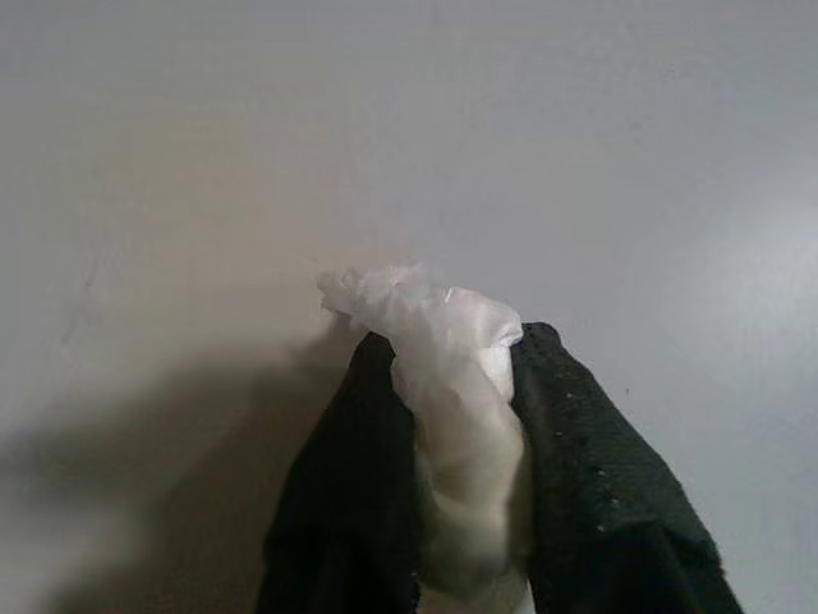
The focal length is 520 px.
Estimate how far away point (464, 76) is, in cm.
12.6
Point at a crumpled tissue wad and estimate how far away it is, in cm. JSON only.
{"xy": [441, 385], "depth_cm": 6.8}
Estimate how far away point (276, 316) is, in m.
0.106
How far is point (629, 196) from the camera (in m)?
0.119
